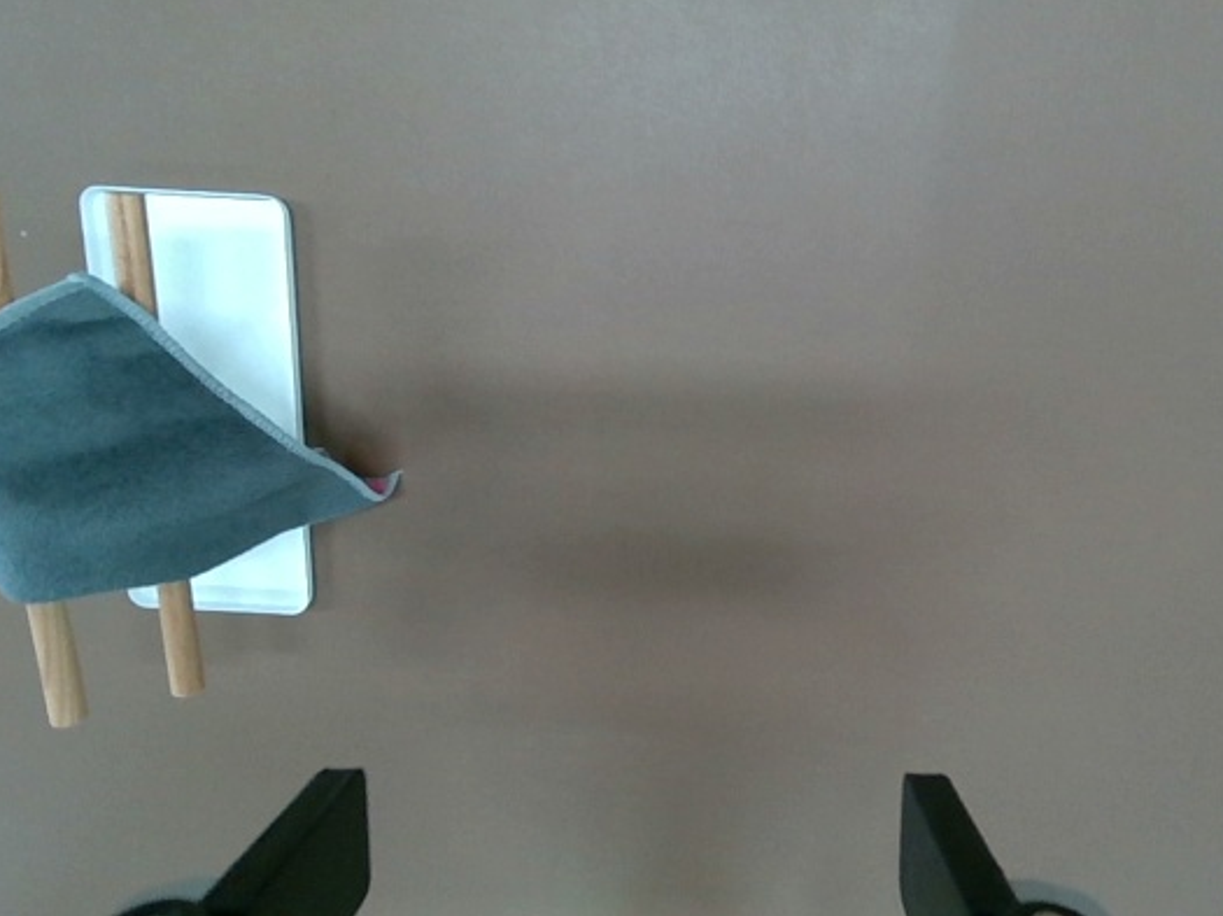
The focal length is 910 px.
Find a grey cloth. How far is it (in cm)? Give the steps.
Position in the image: (108, 467)
Endpoints: (86, 275), (202, 570)
Size in the image = √((202 - 86)² + (570 - 275)²) = 317 px
Actual size ≈ 14.1 cm
Depth = focal length · actual size / size in the image = 910 · 14.1 / 317 = 40.5 cm
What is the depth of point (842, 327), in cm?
49.6
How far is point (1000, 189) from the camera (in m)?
0.477
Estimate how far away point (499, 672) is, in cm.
55.0
